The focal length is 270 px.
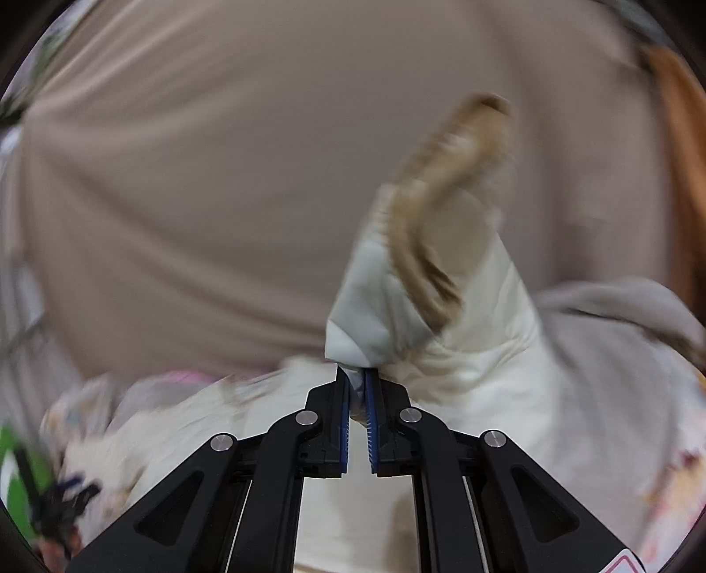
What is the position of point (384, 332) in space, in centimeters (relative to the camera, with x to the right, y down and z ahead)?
(1.1, 1.4, 9.9)

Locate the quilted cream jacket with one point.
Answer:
[463, 379]

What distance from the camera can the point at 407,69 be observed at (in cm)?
22.1

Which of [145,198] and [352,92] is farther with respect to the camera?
[145,198]

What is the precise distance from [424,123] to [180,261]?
38.8 cm

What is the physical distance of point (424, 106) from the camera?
246 millimetres

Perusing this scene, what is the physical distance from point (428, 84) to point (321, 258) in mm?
259

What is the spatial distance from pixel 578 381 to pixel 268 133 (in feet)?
1.56

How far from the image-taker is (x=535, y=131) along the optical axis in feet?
0.80

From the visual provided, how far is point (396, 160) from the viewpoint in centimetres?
28.6

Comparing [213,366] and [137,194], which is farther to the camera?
[213,366]

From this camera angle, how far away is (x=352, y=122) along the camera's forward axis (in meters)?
0.26

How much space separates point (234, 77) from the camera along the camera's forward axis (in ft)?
0.72

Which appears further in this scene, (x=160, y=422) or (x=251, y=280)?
(x=160, y=422)

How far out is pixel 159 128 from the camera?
246mm

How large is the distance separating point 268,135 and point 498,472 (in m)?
0.34

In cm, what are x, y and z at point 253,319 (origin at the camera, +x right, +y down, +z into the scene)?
(-16.3, 3.9, 42.0)

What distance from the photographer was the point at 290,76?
0.745 ft
